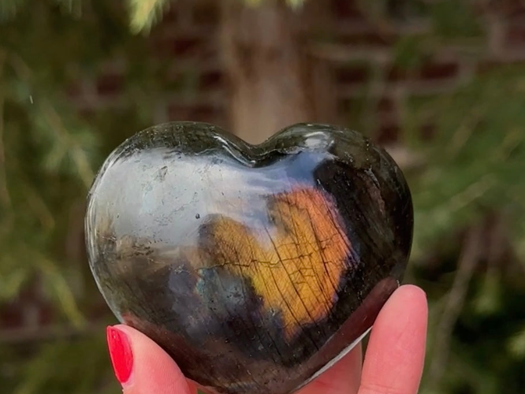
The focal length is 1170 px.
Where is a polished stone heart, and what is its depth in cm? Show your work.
Location: (249, 249)
Opposite edges: (88, 244), (406, 257)
Apparent size = √((406 − 88)² + (257 − 244)²) = 318 px
Actual size ≈ 7.4 cm
Depth = focal length × actual size / apparent size = 1170 × 7.4 / 318 = 27.2 cm
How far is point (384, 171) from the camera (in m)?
0.280
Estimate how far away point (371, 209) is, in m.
0.276
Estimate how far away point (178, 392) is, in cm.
27.4
